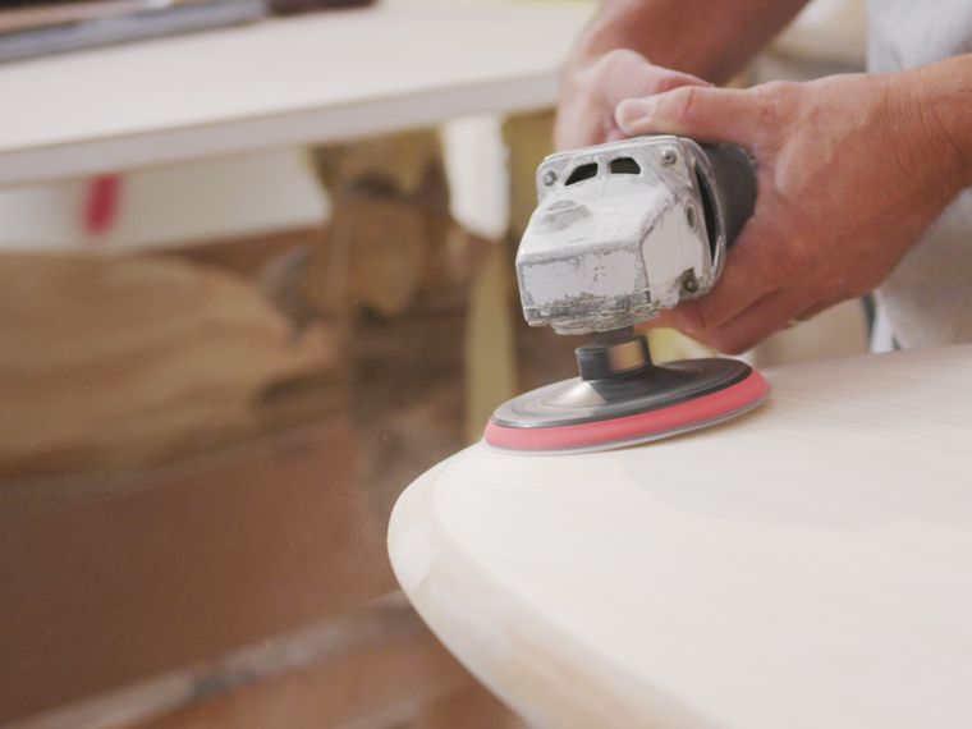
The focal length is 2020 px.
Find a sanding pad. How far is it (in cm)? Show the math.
Pixel: (626, 400)
Opposite edges: (485, 429), (761, 379)
Span in pixels = sqrt((761 - 485)**2 + (429 - 379)**2) = 280 px
True span ~ 12.5 cm
Depth = focal length * true span / span in pixels = 2020 * 12.5 / 280 = 90.2 cm
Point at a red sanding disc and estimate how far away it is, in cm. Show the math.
Pixel: (634, 422)
Opposite edges: (487, 441), (764, 398)
Span in pixels = sqrt((764 - 487)**2 + (441 - 398)**2) = 280 px
True span ~ 12.1 cm
Depth = focal length * true span / span in pixels = 2020 * 12.1 / 280 = 87.3 cm
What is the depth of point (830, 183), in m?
0.981
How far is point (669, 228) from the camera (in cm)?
88.7
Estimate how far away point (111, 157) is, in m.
1.314
